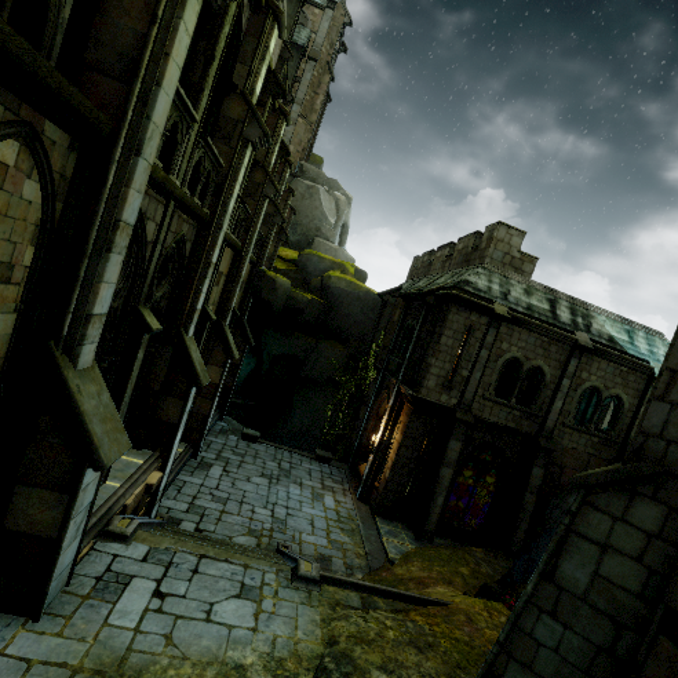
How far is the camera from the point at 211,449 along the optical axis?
1988cm

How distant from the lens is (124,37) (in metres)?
5.88

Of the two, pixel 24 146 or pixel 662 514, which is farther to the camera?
pixel 24 146

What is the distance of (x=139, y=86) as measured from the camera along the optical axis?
5.94 metres

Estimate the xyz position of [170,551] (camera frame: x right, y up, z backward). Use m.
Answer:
(-3.26, -4.19, -8.68)

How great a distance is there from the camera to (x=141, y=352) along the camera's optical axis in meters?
9.47

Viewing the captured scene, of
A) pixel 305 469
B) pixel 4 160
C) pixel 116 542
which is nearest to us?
pixel 4 160

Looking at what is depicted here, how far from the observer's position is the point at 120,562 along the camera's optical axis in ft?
26.1

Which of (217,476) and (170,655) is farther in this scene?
(217,476)

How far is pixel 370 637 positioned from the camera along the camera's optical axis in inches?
300

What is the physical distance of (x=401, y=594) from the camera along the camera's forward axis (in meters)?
9.28

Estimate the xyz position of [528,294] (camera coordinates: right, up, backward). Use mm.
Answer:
(7971, 1813, -17994)

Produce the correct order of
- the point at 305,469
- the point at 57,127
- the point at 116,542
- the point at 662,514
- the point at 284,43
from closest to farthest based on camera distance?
the point at 662,514 → the point at 57,127 → the point at 116,542 → the point at 305,469 → the point at 284,43

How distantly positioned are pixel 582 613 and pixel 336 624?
4.78 metres

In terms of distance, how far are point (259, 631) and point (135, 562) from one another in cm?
262

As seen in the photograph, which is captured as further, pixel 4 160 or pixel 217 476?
pixel 217 476

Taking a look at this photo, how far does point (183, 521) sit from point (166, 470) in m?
2.39

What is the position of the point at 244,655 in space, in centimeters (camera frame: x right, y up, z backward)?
(-144, -493, -671)

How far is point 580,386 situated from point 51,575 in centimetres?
1806

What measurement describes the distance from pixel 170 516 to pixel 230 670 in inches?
312

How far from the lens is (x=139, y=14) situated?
588cm

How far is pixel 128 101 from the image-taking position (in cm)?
589

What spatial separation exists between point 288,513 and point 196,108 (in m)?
13.1
